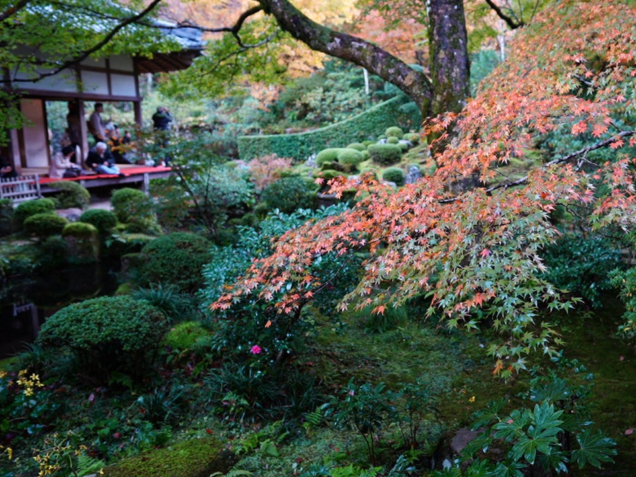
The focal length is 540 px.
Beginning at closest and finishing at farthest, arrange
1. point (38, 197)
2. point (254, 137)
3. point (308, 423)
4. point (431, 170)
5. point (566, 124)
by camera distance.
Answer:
1. point (566, 124)
2. point (308, 423)
3. point (431, 170)
4. point (38, 197)
5. point (254, 137)

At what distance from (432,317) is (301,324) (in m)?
2.23

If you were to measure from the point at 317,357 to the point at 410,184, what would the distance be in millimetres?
2818

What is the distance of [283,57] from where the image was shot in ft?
65.7

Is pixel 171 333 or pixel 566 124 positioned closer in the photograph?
pixel 566 124

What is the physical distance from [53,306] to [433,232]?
307 inches

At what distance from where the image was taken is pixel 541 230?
8.62 ft

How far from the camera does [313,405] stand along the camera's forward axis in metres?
4.93

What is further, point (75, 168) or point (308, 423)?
point (75, 168)

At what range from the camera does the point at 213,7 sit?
960 inches

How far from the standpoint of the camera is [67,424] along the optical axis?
16.4 ft

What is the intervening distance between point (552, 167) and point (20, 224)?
38.3 ft

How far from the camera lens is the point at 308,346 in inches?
238

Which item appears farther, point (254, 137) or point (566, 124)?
point (254, 137)

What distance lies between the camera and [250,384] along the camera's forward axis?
5013 millimetres

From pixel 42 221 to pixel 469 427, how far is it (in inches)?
416

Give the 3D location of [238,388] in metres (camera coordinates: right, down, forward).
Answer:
(-0.74, 1.40, 5.03)

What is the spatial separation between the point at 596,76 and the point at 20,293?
970 centimetres

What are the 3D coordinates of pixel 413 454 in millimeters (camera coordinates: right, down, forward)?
(660, 1497, 3719)

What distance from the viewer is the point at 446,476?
289 centimetres

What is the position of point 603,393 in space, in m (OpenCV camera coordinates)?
(2.52, 1.37, 4.75)

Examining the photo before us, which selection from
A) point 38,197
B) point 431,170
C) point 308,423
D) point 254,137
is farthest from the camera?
point 254,137

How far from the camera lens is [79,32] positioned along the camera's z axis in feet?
28.7
